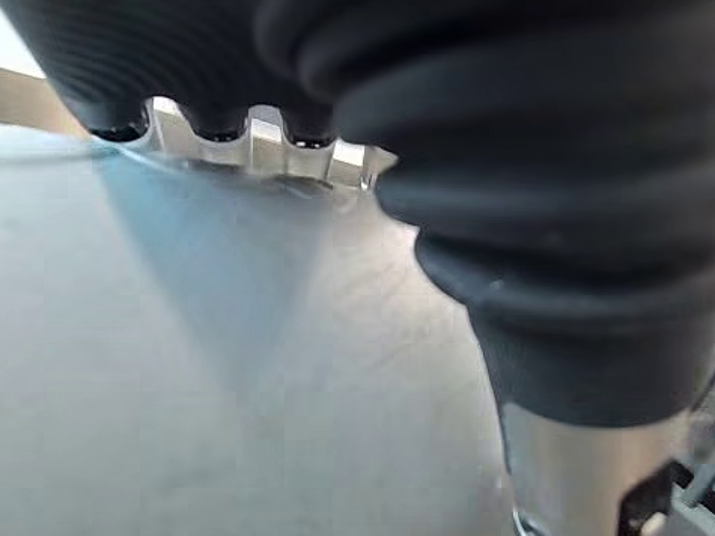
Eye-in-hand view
<question>Quick one: depth of pixel (444,194)?
A) 127 mm
B) 37 mm
C) 69 mm</question>
<answer>C) 69 mm</answer>
<question>Quick one: depth of pixel (139,339)?
A) 102 mm
B) 214 mm</question>
<answer>A) 102 mm</answer>
<question>Quick one: depth of pixel (88,485)?
A) 221 mm
B) 88 mm
C) 140 mm
D) 56 mm</question>
<answer>B) 88 mm</answer>
<question>Quick one: depth of pixel (176,315)?
A) 147 mm
B) 288 mm
C) 105 mm
D) 206 mm</question>
<answer>C) 105 mm</answer>
<question>Quick one: depth of pixel (143,255)?
A) 58 mm
B) 101 mm</question>
<answer>B) 101 mm</answer>
<question>Quick one: depth of pixel (172,276)?
A) 103 mm
B) 213 mm
C) 441 mm</question>
<answer>A) 103 mm</answer>
